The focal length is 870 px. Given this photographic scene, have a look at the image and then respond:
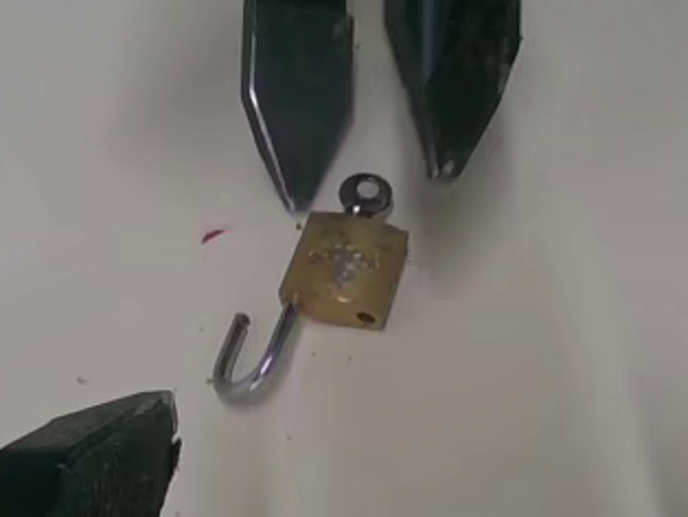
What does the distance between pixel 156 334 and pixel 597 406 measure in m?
0.105

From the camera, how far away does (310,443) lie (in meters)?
0.181

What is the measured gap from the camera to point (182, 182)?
23.8 centimetres

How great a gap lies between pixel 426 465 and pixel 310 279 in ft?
0.169

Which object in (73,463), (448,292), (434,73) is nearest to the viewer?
(73,463)

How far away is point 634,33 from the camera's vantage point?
9.01 inches

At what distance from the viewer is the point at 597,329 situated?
0.587 feet

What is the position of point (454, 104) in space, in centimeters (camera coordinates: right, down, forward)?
(1.9, -2.6, 15.0)

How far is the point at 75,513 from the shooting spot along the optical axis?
73 mm

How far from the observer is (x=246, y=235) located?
0.722ft

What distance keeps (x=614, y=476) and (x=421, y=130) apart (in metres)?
0.075

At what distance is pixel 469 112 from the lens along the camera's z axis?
0.153 m

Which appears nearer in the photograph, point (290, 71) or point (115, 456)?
point (115, 456)

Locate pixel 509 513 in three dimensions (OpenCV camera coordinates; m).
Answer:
(0.032, 0.049, 0.161)

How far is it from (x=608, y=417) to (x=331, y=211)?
86 mm

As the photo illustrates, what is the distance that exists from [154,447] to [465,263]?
0.372ft

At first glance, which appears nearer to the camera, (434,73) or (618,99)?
(434,73)

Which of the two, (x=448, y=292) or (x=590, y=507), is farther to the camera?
(x=448, y=292)

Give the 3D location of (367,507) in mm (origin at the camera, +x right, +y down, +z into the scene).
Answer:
(5, 50, 169)

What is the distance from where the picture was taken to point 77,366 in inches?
8.34

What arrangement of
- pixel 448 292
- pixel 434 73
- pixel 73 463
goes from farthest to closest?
1. pixel 448 292
2. pixel 434 73
3. pixel 73 463

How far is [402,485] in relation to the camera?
0.170 metres

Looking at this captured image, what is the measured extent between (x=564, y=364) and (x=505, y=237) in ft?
0.119
